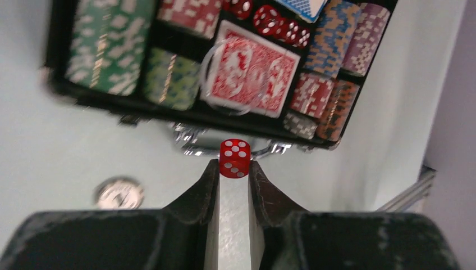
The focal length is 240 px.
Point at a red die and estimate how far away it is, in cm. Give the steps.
Pixel: (235, 149)
Opposite edges: (219, 158), (250, 158)
Size in the image = 250 - 219 = 31 px
Physical size ≈ 1.7 cm
Distance from the camera = focal length * physical size / size in the image = 240 * 1.7 / 31 = 13.2 cm
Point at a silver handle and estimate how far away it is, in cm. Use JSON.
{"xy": [187, 132], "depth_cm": 19.7}
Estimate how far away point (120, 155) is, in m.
0.208
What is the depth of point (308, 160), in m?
0.342
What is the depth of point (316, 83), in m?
0.237
